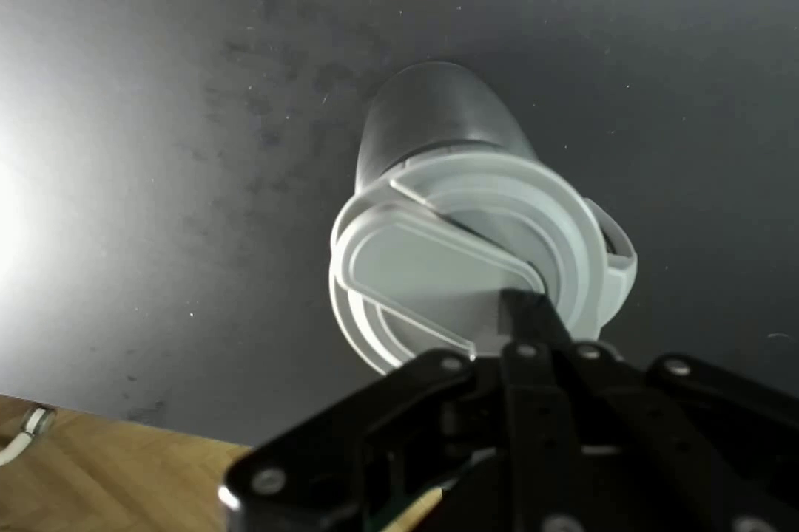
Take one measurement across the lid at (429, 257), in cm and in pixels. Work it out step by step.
Actual span ≈ 8.3 cm
Edge pixels: (330, 274), (600, 229)
Apparent span = √((600 - 330)² + (274 - 229)²) = 274 px
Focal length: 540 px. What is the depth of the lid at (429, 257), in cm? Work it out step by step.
Distance = focal length × actual span / apparent span = 540 × 8.3 / 274 = 16.4 cm
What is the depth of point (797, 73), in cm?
37.6
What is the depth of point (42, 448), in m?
1.43
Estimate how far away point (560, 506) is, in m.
0.07
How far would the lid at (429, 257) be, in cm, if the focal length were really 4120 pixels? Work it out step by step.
Distance = focal length × actual span / apparent span = 4120 × 8.3 / 274 = 124.8 cm
